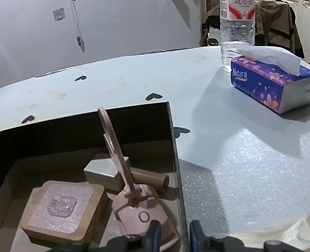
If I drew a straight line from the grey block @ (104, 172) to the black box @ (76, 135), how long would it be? Around 2.1 in.
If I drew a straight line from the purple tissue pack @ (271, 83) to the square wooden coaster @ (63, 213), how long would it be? Around 11.5 in.
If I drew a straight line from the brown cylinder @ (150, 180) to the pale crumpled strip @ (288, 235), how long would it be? Around 5.0 in.
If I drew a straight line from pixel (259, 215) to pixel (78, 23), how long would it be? Around 45.0 in.
